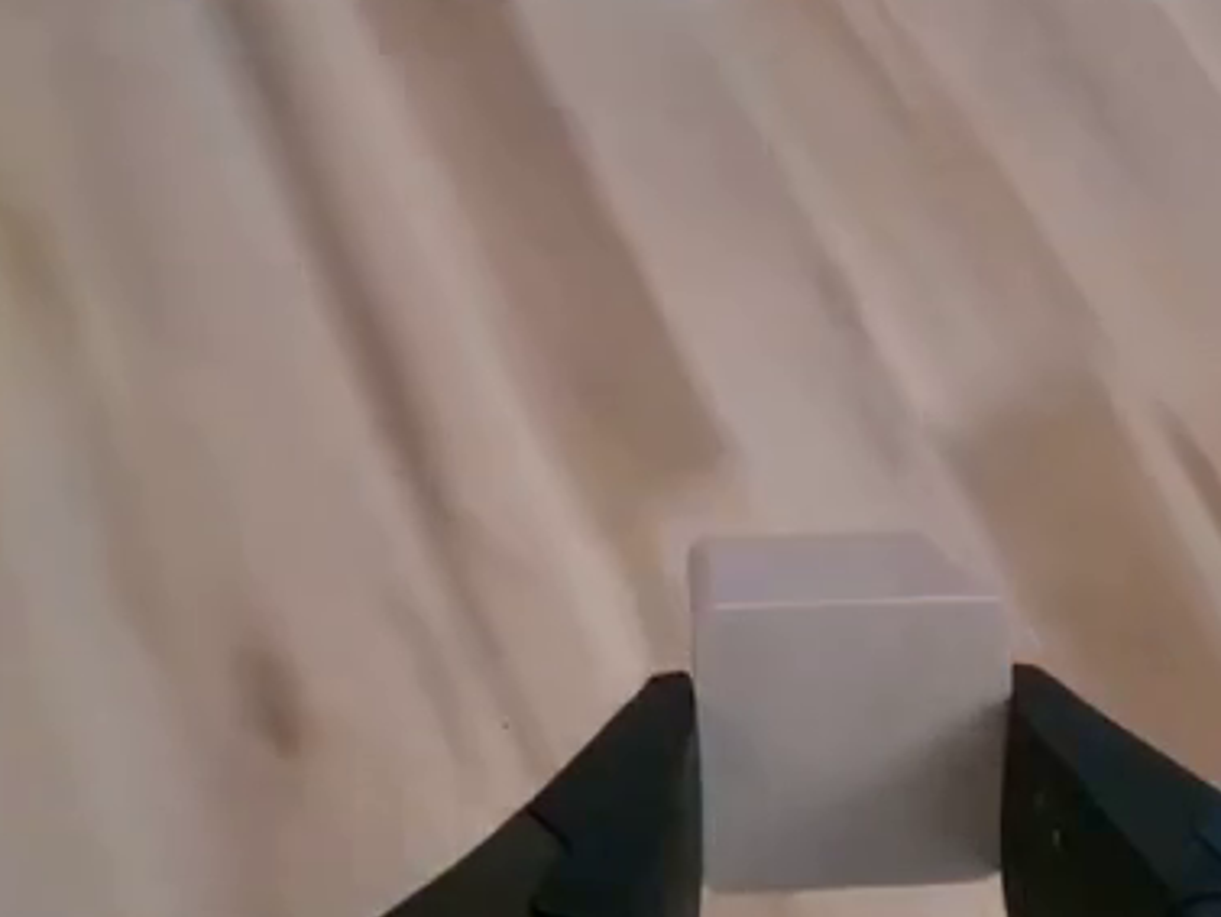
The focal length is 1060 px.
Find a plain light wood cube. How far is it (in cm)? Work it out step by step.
Position in the image: (850, 633)
Opposite edges: (702, 716), (1003, 705)
Size in pixels = √((1003 - 702)² + (716 - 705)²) = 301 px
Physical size ≈ 2.8 cm
Distance = focal length × physical size / size in pixels = 1060 × 2.8 / 301 = 9.9 cm
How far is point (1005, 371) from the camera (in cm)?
23.6
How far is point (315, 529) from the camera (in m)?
0.29
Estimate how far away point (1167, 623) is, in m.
0.22
